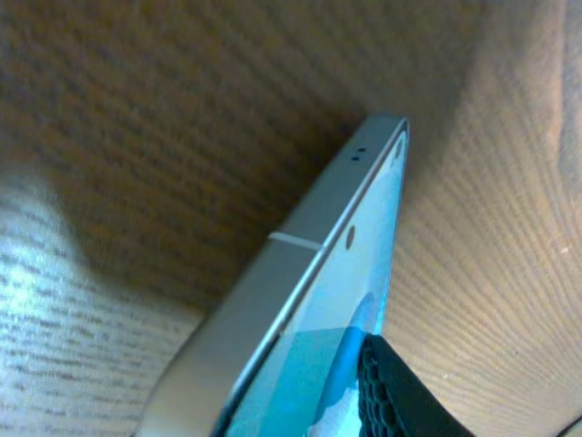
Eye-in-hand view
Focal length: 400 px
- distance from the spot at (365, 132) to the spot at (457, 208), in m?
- 0.049 metres.
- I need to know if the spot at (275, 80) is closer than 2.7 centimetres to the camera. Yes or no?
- No.
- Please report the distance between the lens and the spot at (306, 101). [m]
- 0.072 metres.
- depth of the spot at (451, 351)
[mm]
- 163 millimetres.
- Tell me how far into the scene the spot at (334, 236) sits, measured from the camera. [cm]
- 6.0 centimetres.
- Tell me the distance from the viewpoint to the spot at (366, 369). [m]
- 0.084 metres.
